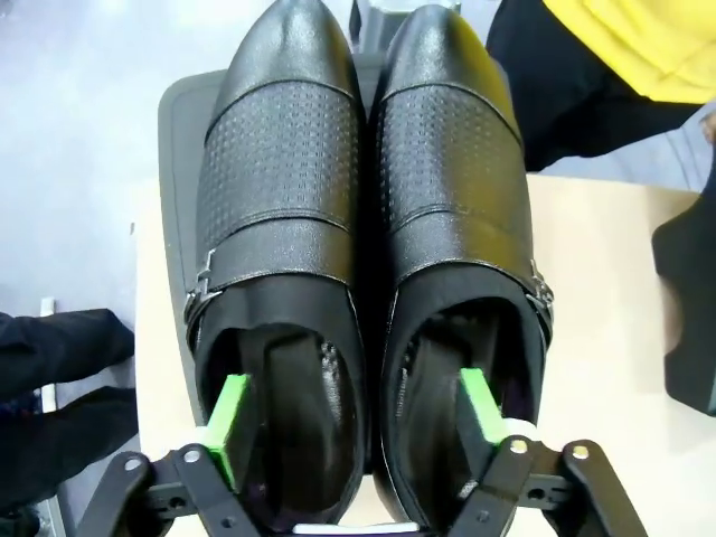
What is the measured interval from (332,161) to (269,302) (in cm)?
6.7

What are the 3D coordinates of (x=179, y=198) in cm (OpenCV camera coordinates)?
(-10.4, -4.5, 22.1)

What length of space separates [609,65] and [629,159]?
1003 millimetres

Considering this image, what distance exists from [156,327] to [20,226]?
149.6 cm

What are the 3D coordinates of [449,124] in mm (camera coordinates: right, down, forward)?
(41, -66, 167)

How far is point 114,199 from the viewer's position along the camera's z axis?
4.006 ft

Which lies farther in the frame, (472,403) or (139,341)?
(139,341)

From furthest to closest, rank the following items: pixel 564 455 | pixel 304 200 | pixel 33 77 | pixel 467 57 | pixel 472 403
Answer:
pixel 33 77 > pixel 467 57 > pixel 304 200 > pixel 472 403 > pixel 564 455

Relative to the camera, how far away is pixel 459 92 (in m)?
0.172

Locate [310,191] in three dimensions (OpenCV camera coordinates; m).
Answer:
(-0.018, -0.032, 0.156)

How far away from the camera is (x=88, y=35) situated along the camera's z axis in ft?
4.470

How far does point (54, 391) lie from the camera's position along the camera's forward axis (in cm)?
110.2

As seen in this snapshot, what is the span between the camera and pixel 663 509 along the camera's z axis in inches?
11.00

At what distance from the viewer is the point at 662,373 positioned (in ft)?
1.002

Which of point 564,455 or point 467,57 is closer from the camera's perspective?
point 564,455

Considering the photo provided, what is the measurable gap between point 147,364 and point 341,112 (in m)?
0.257

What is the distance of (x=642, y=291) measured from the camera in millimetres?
319

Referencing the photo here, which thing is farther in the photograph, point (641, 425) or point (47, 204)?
point (47, 204)

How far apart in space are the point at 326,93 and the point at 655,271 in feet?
1.151

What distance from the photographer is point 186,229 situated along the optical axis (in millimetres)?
221

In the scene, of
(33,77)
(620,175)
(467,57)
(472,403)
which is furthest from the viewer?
(33,77)

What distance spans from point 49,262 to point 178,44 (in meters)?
0.978

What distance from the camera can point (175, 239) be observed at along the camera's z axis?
8.74 inches
